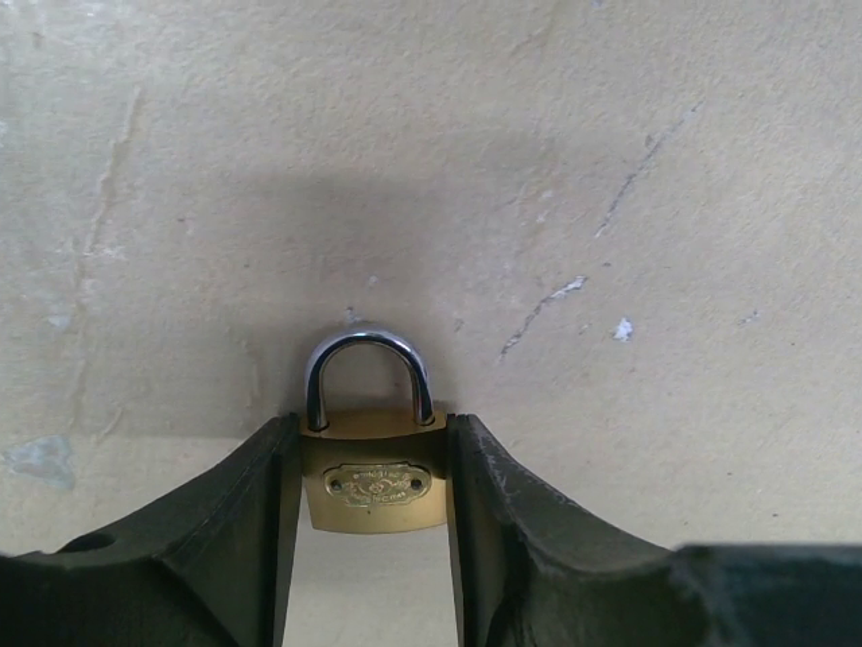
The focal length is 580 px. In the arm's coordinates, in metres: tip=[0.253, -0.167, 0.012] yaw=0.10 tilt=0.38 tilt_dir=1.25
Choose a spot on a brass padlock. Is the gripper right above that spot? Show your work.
Brass padlock: pixel (373, 450)
Where the gripper would land: (378, 426)
Gap right in the picture ≈ -0.002 m
Gap up in the picture ≈ 0.000 m
Picture right, in the arm's axes = (cos(yaw), sin(yaw)) = (cos(0.10), sin(0.10)) = (0.995, 0.100)
Picture up, in the arm's axes = (-sin(yaw), cos(yaw)) = (-0.100, 0.995)
Move = gap right × picture right + gap up × picture up = -0.002 × (0.995, 0.100) + 0.000 × (-0.100, 0.995) = (-0.002, 0.000) m
Goal = tip + move = (0.253, -0.167) + (-0.002, 0.000) = (0.251, -0.167) m
Distance to move = √((-0.002)² + 0.000²) = 0.002 m
Lined up (within 0.02 m)? 0.002 < 0.02, so yes
